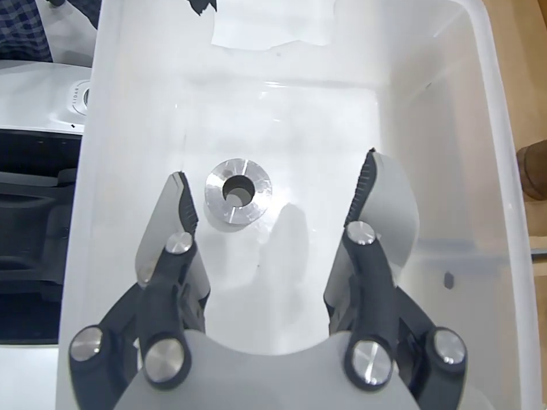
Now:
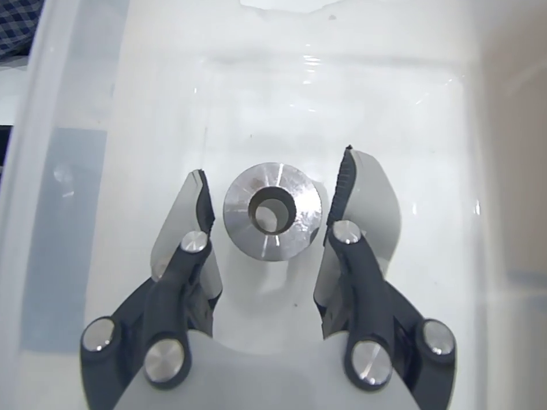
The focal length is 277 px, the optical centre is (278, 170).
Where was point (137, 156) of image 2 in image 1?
[129, 154]
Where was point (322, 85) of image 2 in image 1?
[274, 100]
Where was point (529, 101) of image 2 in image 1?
[415, 115]
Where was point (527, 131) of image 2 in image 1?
[414, 136]
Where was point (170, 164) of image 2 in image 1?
[155, 160]
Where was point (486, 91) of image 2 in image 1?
[393, 106]
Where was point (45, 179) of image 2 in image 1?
[98, 161]
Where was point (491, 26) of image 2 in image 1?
[393, 61]
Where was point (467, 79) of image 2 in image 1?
[381, 97]
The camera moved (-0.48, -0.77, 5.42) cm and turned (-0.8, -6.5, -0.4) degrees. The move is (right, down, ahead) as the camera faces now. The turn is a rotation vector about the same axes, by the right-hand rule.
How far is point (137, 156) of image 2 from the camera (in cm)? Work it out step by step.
In image 1: (129, 154)
Lens distortion: small
With the camera's turn undone = (129, 154) rotated by (0.8, 6.5, 0.4) degrees = (167, 150)
Shift in x = 167 − 137 = 30 px
Pixels from centre = 167 − 278 = -111 px
Depth = (focal length × move right − pixels from centre × move ahead) / shift = (277 × (-0.48) − (-111) × 5.42) / 30 = (-132.96 − (-601.62)) / 30 = 468.66 / 30 = 15.6 cm
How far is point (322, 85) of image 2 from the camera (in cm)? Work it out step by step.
In image 1: (274, 100)
Lens distortion: small
With the camera's turn undone = (274, 100) rotated by (0.8, 6.5, 0.4) degrees = (306, 96)
Shift in x = 306 − 322 = -16 px
Pixels from centre = 306 − 278 = 28 px
Depth = (focal length × move right − pixels from centre × move ahead) / shift = (277 × (-0.48) − 28 × 5.42) / (-16) = (-132.96 − 151.76) / (-16) = -284.72 / (-16) = 17.8 cm
